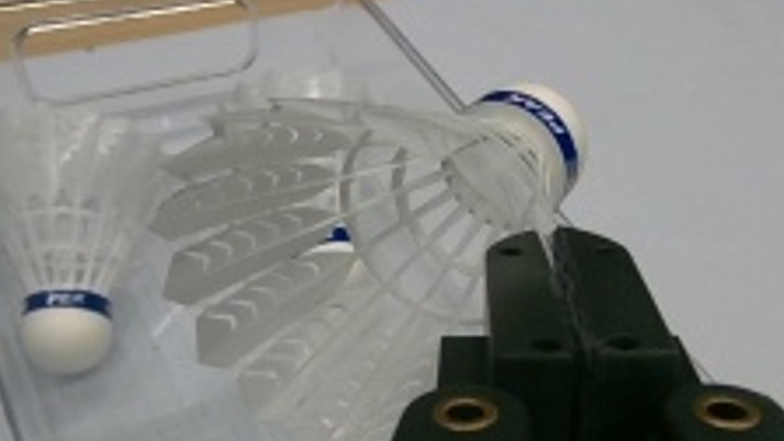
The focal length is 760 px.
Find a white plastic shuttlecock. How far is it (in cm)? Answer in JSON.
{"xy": [68, 166], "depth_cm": 24.0}
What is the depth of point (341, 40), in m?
0.405
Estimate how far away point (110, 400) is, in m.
0.248
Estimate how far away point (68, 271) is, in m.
0.237
